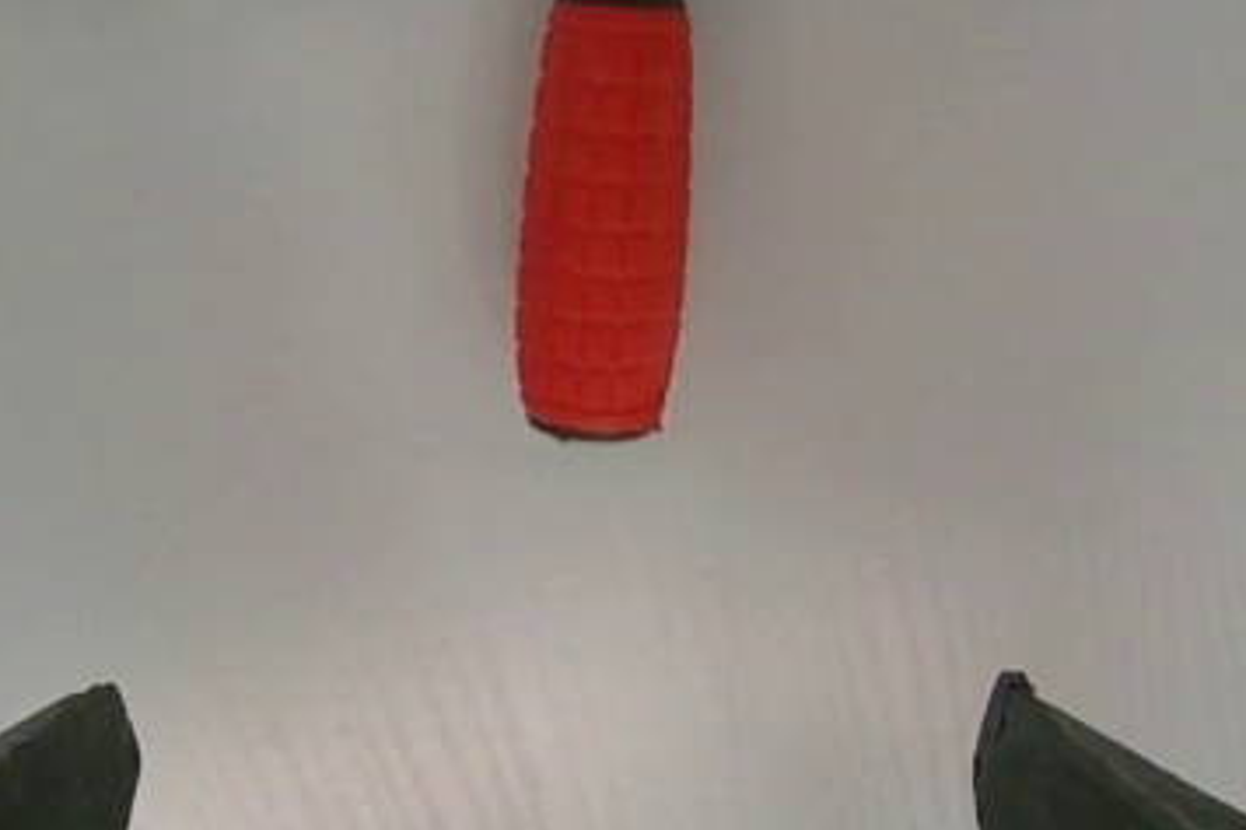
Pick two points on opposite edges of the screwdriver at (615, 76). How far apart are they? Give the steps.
Actual size ≈ 1.9 cm
Edge pixels: (539, 72), (689, 80)
Apparent size = √((689 − 539)² + (80 − 72)²) = 150 px
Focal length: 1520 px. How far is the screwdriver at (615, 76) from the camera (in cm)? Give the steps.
Distance = focal length × actual size ÷ apparent size = 1520 × 1.9 ÷ 150 = 19.3 cm
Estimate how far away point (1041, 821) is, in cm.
12.9
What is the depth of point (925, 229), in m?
0.21
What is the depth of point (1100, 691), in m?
0.25
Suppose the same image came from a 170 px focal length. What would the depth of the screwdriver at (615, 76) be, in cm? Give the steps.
Distance = focal length × actual size ÷ apparent size = 170 × 1.9 ÷ 150 = 2.2 cm
